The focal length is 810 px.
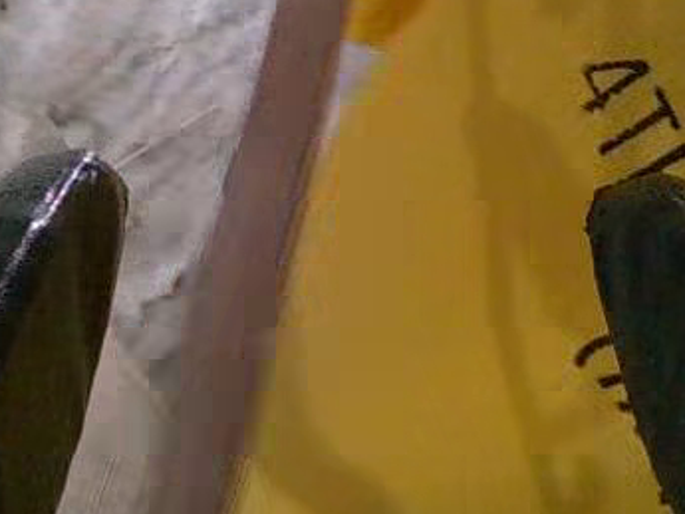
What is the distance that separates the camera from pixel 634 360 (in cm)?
9.6

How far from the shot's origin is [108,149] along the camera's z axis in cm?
87.4

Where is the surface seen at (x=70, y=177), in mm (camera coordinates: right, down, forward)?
(-30, -9, 86)

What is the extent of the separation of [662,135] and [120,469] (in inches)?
25.59

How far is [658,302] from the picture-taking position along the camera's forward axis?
8.8cm

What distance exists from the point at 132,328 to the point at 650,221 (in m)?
0.756

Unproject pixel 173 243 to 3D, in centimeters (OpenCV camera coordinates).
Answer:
(-17.9, -1.5, 85.2)

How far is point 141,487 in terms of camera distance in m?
0.754

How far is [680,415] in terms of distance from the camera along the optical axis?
8.7 cm

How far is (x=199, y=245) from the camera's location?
33.80 inches

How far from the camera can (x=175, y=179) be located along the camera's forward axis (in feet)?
2.892

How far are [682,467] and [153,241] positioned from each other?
795 mm

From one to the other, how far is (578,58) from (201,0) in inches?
32.95

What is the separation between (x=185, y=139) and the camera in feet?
2.967

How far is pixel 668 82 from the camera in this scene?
0.213m

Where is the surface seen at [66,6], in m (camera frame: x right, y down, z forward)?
(-0.335, -0.302, 0.934)
